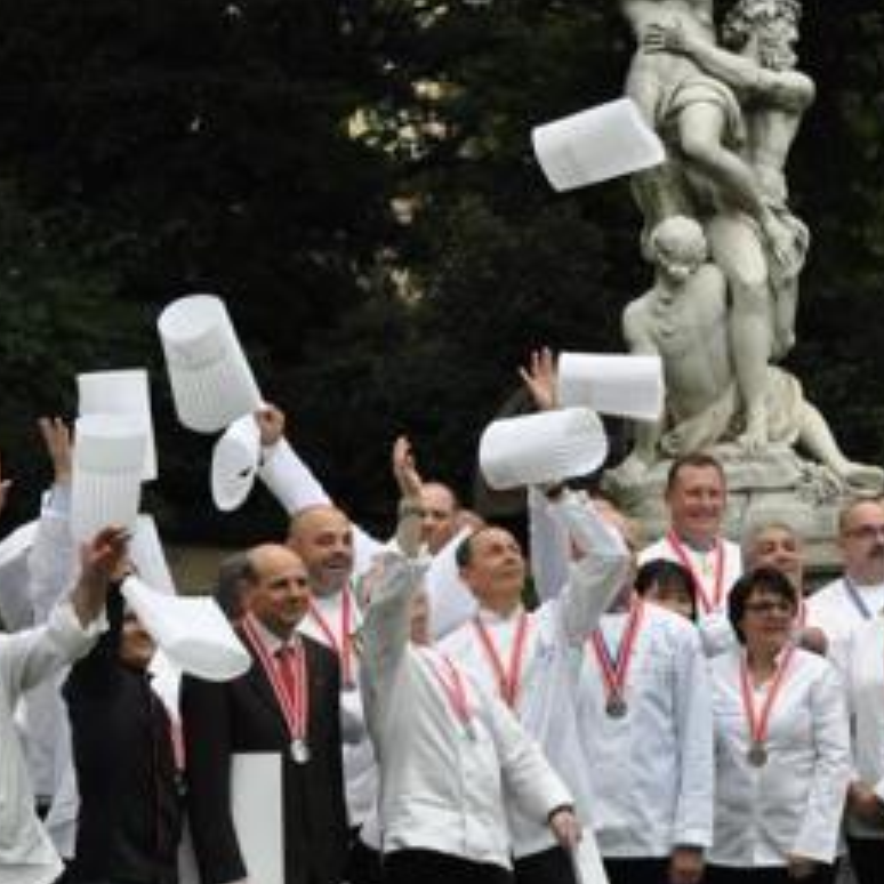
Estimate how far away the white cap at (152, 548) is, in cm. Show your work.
Endpoints: (139, 513), (164, 592)
True span ~ 24.6 cm
Span in the image = sqrt((164 - 139)**2 + (592 - 513)**2) = 83 px
Focal length ~ 3940 px
Depth = focal length * true span / span in the image = 3940 * 24.6 / 83 = 1167.8 cm
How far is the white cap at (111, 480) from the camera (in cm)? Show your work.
Endpoints: (88, 415), (88, 544)
True span ~ 35.7 cm
Span in the image = 544 - 415 = 129 px
Depth = focal length * true span / span in the image = 3940 * 35.7 / 129 = 1090.4 cm
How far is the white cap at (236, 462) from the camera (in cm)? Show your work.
Endpoints: (243, 416), (231, 512)
True span ~ 30.1 cm
Span in the image = sqrt((243 - 231)**2 + (512 - 416)**2) = 97 px
Depth = focal length * true span / span in the image = 3940 * 30.1 / 97 = 1222.6 cm
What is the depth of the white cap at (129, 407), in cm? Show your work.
Endpoints: (136, 368), (147, 481)
True span ~ 33.7 cm
Span in the image = sqrt((147 - 136)**2 + (481 - 368)**2) = 114 px
Depth = focal length * true span / span in the image = 3940 * 33.7 / 114 = 1164.7 cm
